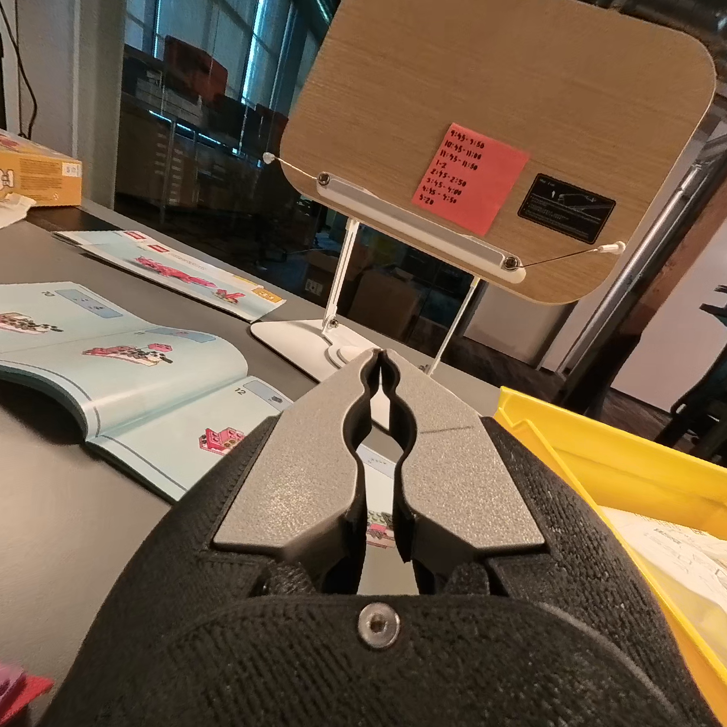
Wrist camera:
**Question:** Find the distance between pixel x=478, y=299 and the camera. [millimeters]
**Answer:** I'd say 3850 millimeters.

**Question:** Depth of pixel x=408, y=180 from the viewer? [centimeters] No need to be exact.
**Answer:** Its depth is about 34 centimeters.

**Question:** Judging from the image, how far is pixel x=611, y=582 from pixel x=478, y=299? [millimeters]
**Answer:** It's about 4064 millimeters.

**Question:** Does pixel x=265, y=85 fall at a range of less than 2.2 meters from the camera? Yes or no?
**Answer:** No.

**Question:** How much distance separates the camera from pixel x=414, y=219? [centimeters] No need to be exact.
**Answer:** I'd estimate 32 centimeters.

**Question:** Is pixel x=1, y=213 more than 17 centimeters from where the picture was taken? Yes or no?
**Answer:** Yes.

